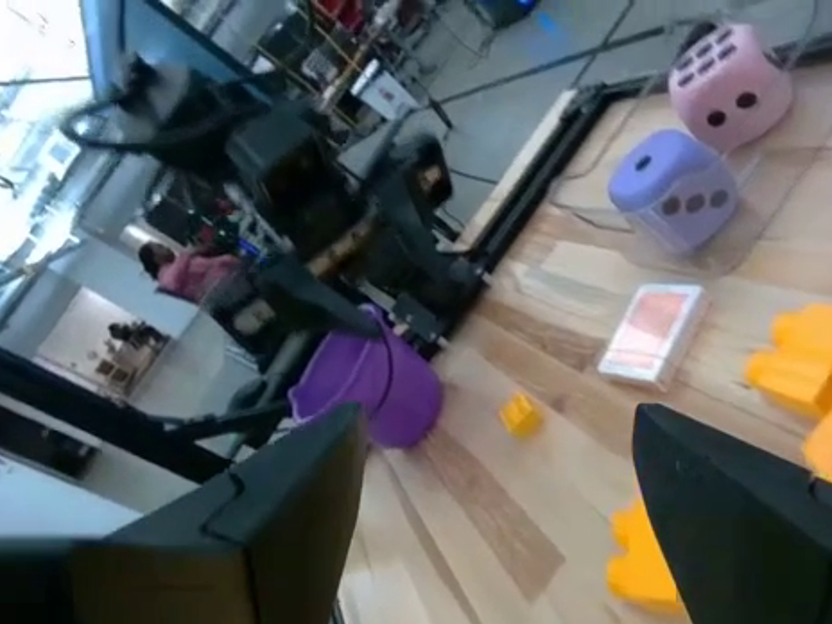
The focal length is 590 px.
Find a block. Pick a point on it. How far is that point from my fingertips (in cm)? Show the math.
Where the fingertips would meet: at (504, 424), depth ≈ 10.9 cm
Block: at (730, 86), depth ≈ 51.2 cm
Forward = object depth - fingertip depth = 51.2 - 10.9 = 40.3 cm
Right of the fingertips ≈ 23.9 cm
Down from the fingertips ≈ -22.8 cm
Distance = √(forward² + right² + down²) = √(40.3² + 23.9² + (-22.8)²) = 52.1 cm
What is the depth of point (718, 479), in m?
0.078
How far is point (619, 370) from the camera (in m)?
0.491
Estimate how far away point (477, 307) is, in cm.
79.9
